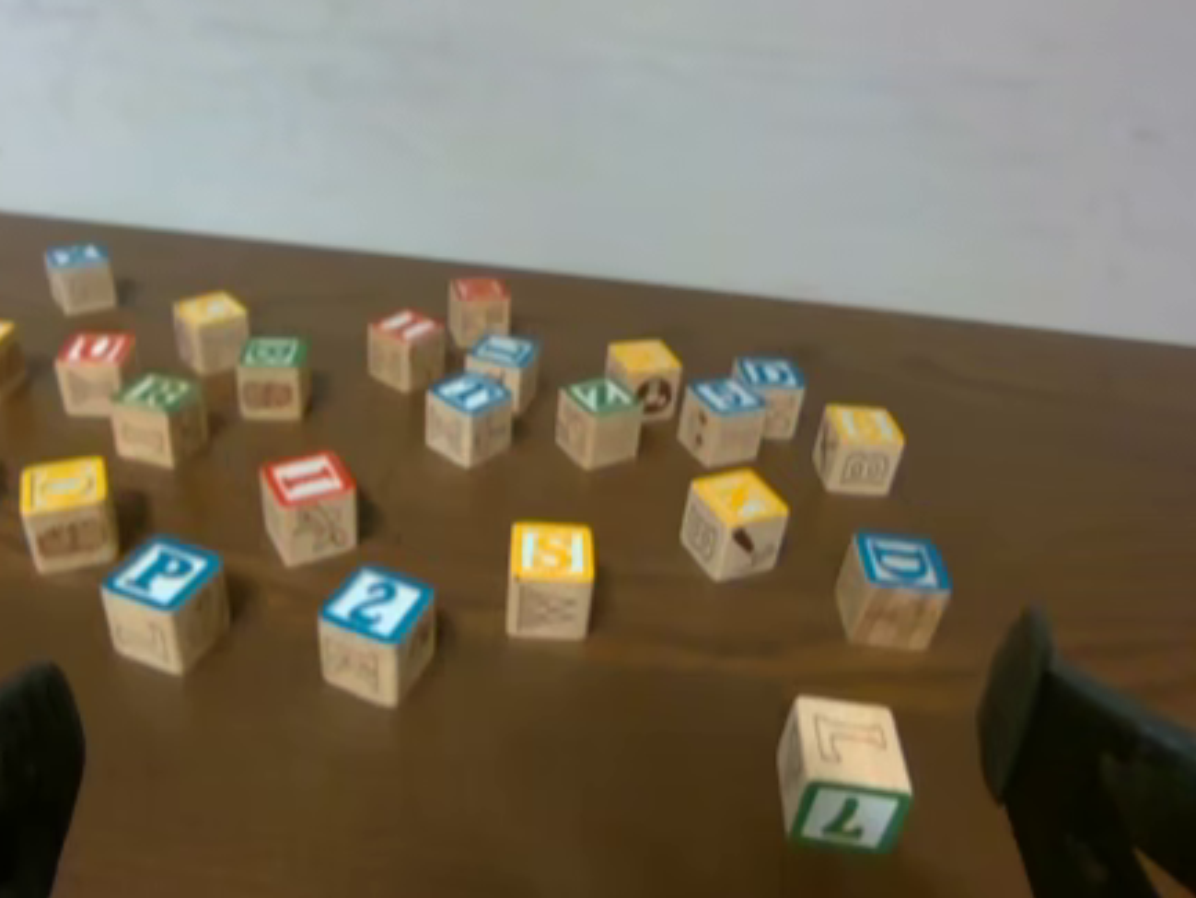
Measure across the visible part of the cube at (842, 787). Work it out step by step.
True size: about 4.2 cm
Endpoints: (835, 845), (853, 703)
Apparent size = sqrt((853 - 835)^2 + (845 - 703)^2) = 143 px
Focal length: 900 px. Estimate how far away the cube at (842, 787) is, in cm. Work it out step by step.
Depth = focal length * true size / apparent size = 900 * 4.2 / 143 = 26.4 cm
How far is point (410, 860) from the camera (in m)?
0.26
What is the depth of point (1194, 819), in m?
0.07
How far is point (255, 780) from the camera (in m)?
0.27
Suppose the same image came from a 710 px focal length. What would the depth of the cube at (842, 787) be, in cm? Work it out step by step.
Depth = focal length * true size / apparent size = 710 * 4.2 / 143 = 20.9 cm
